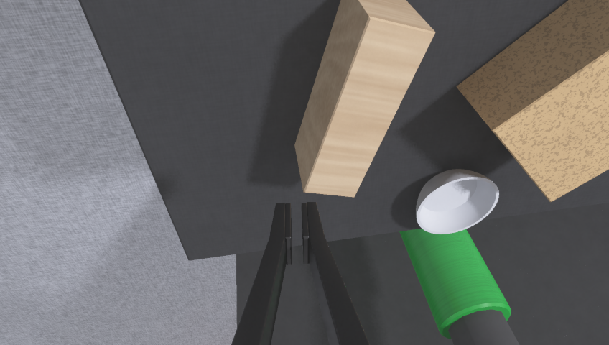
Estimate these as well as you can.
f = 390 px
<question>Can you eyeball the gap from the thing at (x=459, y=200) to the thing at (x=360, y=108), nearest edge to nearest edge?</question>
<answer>0.079 meters</answer>
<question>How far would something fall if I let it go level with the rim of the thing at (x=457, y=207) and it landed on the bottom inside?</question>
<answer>0.017 meters</answer>
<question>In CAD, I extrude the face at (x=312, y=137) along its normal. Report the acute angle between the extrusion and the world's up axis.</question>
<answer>90°</answer>
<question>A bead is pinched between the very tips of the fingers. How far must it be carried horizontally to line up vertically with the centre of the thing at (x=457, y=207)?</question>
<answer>0.183 meters</answer>
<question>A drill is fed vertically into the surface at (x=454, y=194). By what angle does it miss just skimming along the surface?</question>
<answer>90°</answer>
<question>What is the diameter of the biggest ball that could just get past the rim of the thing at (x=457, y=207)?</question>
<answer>0.064 meters</answer>
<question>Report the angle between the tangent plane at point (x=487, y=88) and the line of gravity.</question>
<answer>0°</answer>
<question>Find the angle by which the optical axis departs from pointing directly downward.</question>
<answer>43°</answer>
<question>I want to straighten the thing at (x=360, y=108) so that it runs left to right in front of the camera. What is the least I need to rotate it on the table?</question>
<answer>75°</answer>
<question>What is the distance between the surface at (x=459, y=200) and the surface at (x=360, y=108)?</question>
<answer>0.185 meters</answer>
